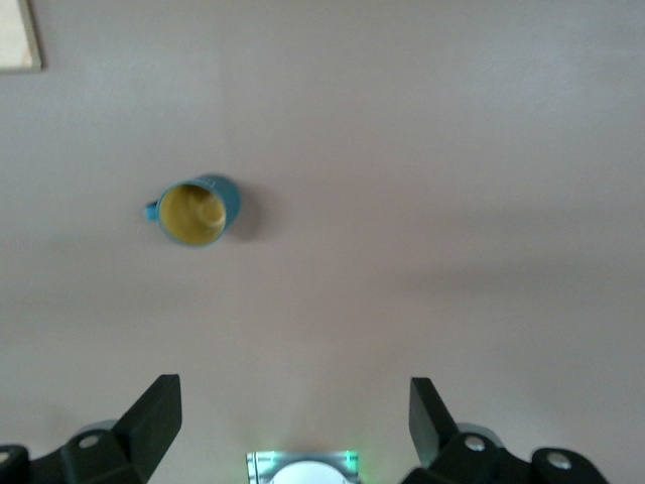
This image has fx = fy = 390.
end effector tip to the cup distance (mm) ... 432
